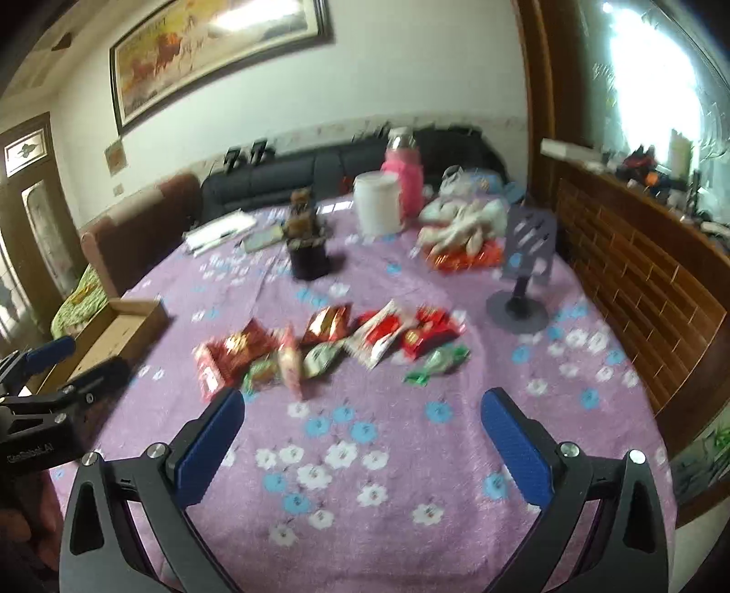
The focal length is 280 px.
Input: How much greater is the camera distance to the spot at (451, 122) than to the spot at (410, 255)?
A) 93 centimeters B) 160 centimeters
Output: A
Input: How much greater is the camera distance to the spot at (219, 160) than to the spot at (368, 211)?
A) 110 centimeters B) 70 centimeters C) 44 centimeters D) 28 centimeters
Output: A
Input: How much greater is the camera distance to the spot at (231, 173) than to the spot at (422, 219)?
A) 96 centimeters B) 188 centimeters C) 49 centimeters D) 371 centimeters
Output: A
